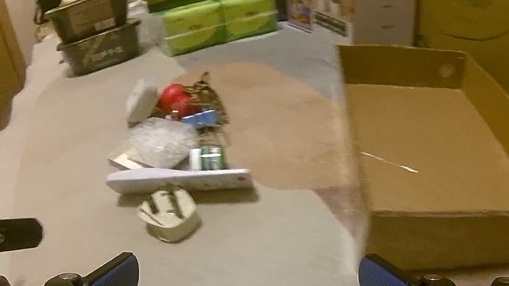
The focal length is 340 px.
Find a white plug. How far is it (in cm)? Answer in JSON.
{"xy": [170, 217], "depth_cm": 28.8}
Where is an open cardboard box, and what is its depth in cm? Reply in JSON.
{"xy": [472, 231], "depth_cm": 20.0}
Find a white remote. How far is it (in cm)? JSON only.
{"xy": [181, 179], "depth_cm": 31.5}
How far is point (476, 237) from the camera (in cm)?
20.3
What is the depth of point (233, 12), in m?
0.669
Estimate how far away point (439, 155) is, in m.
0.336
